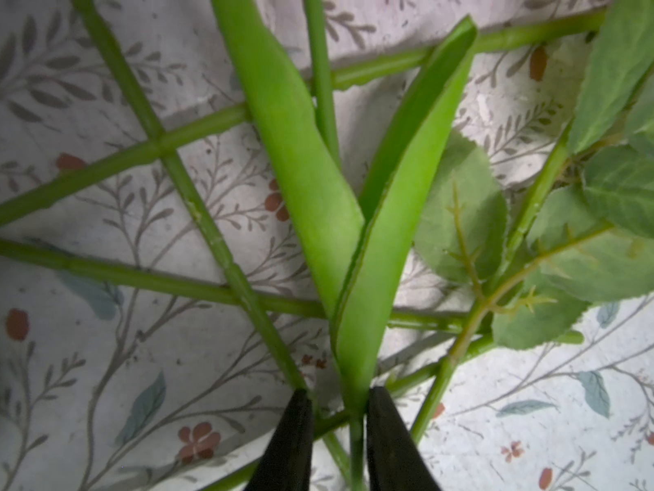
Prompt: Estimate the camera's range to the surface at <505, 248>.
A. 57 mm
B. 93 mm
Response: B. 93 mm

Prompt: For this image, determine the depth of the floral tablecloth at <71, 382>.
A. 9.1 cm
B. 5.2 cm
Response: A. 9.1 cm

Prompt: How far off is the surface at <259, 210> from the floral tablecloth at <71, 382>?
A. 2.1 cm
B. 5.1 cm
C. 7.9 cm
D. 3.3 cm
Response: C. 7.9 cm

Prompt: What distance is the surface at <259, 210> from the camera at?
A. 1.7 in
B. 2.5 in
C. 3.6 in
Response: C. 3.6 in

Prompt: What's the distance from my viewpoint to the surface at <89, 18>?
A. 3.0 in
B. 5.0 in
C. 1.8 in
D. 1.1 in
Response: A. 3.0 in

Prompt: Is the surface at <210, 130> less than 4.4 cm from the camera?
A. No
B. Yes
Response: A. No

